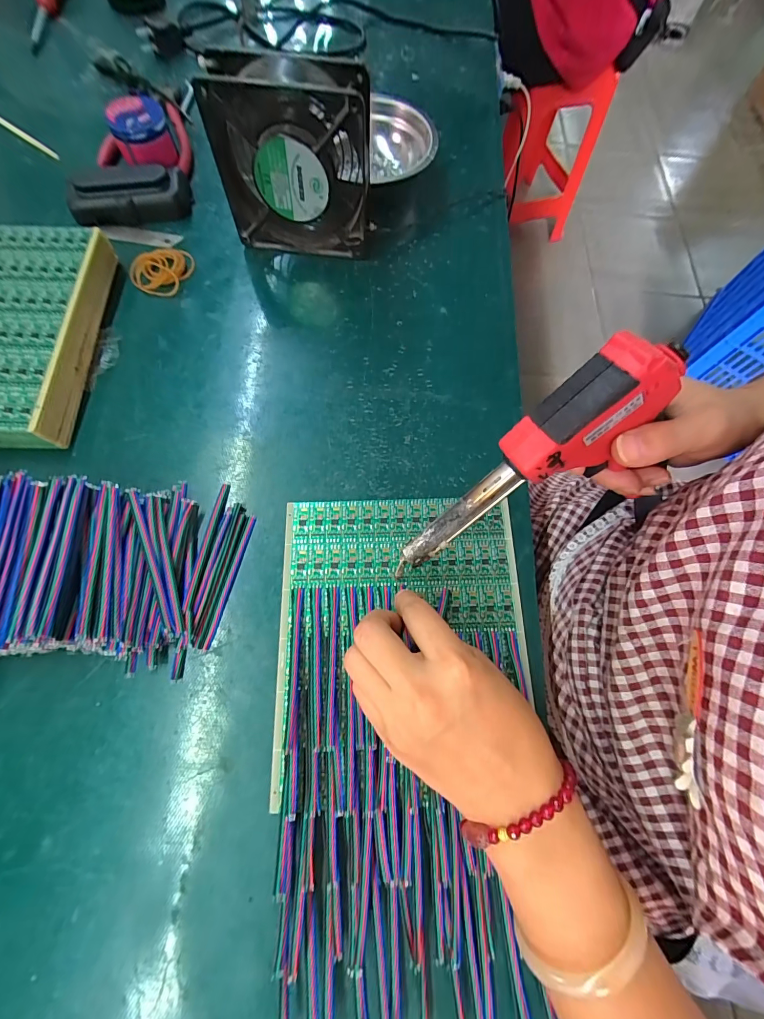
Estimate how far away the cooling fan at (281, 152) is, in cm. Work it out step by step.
Endpoints: (281, 51), (281, 251)
Actual size ≈ 16.5 cm
Size in pixels = 251 − 51 = 200 px
Focal length ≈ 390 px
Distance = focal length × actual size ÷ size in pixels = 390 × 16.5 ÷ 200 = 32.2 cm
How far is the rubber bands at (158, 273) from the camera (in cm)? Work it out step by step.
Endpoints: (128, 272), (194, 272)
Actual size ≈ 5.9 cm
Size in pixels = 194 − 128 = 66 px
Distance = focal length × actual size ÷ size in pixels = 390 × 5.9 ÷ 66 = 34.9 cm
